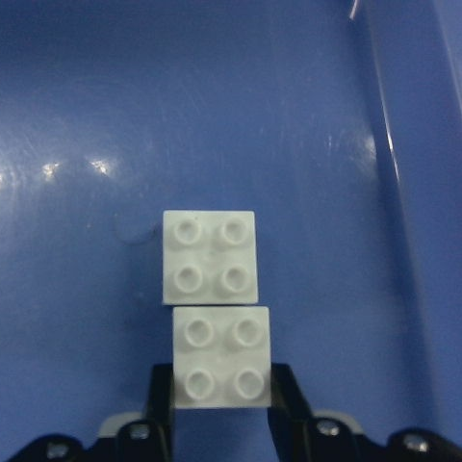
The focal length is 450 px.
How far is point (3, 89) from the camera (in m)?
0.177
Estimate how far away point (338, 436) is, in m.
0.109
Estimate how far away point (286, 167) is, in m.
0.179
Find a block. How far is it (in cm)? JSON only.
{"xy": [220, 342], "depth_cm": 14.6}
